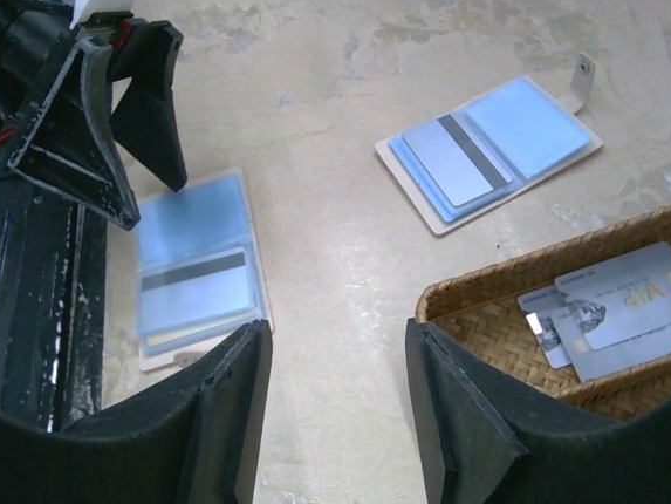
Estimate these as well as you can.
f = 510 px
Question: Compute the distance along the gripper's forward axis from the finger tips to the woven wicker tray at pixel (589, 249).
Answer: 14.8 centimetres

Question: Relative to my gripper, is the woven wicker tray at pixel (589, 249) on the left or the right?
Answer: right

